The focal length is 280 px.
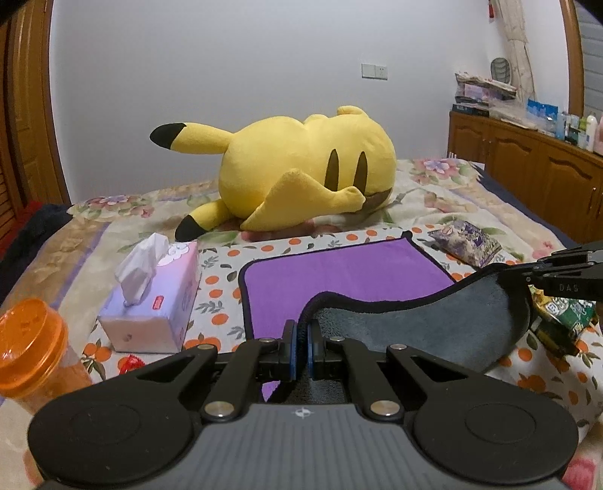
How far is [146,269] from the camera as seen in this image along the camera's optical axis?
0.26 m

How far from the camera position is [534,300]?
10.40 inches

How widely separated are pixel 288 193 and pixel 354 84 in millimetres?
1349

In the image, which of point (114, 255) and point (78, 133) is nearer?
point (114, 255)

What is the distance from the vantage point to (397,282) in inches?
14.62

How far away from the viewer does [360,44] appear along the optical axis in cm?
125.5

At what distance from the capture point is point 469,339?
0.684 feet

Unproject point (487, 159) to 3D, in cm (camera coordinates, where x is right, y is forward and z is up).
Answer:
(110.3, 135.2, 61.1)

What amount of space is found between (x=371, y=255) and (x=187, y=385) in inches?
15.40

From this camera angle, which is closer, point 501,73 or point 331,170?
point 331,170

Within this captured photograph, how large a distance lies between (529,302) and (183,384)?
0.31m

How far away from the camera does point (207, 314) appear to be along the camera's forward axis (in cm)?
32.7

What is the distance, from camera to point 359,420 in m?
0.06

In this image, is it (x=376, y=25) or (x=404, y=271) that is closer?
(x=404, y=271)

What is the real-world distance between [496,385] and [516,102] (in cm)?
194.8

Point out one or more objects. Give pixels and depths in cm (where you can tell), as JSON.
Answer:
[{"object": "orange-lidded jar", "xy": [34, 347]}, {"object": "yellow plush toy", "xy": [309, 173]}, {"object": "tissue box", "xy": [155, 298], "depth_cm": 26.1}]

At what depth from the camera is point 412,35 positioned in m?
1.25

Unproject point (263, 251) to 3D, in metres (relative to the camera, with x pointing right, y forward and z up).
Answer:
(-0.067, 0.455, 0.014)
